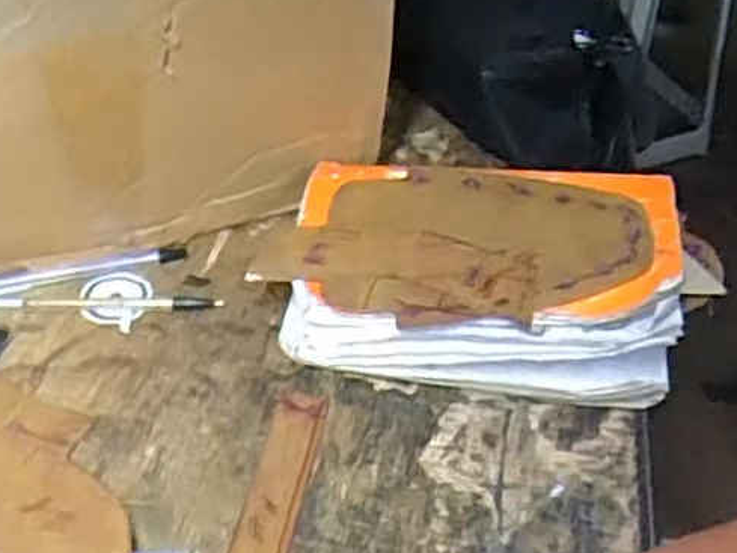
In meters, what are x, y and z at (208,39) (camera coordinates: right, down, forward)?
(-0.078, -0.116, 0.445)

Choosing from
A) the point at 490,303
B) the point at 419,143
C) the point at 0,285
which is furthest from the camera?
the point at 419,143

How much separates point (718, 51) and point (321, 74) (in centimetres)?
159.6

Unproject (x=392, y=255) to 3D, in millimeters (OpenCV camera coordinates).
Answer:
(13, -11, 471)

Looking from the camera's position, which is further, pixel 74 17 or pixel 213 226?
pixel 213 226

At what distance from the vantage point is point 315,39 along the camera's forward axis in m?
0.483

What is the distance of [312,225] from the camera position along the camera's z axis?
488mm

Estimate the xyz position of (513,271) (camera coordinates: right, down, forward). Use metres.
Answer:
(0.073, -0.002, 0.455)

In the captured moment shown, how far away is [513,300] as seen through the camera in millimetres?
445

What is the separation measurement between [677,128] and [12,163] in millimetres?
1660

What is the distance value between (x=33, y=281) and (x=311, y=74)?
192mm

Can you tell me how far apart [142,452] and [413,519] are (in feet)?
0.435

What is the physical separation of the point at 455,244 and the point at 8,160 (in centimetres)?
22.9

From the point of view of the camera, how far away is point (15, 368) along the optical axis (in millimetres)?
466

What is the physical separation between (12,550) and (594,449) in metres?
0.270

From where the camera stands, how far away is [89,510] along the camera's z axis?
0.399m

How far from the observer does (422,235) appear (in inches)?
18.79

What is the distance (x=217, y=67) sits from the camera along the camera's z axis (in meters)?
0.460

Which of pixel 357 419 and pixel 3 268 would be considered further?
pixel 3 268

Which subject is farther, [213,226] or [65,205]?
[213,226]

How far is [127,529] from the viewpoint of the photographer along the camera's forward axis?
0.393m

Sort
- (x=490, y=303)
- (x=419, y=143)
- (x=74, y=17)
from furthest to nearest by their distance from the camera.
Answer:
(x=419, y=143) → (x=490, y=303) → (x=74, y=17)

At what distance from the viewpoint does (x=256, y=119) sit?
1.653 ft
